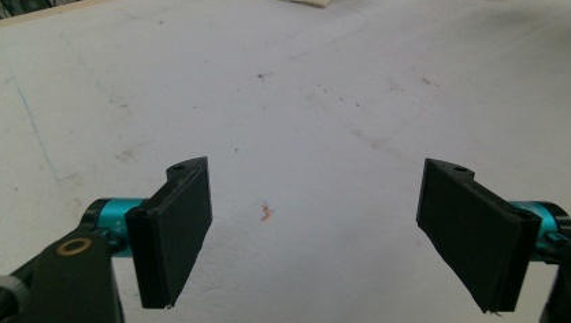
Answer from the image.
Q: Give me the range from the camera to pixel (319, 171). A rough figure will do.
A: 197 millimeters
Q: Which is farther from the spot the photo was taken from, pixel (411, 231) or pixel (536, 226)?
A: Pixel (411, 231)
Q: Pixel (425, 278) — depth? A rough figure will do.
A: 153 millimeters
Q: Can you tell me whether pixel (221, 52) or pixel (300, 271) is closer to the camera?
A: Pixel (300, 271)
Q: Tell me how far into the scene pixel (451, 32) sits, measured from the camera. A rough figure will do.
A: 324 millimeters
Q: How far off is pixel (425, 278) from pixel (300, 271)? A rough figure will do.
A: 65 millimeters
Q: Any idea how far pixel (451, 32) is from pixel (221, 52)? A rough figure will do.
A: 250 millimeters
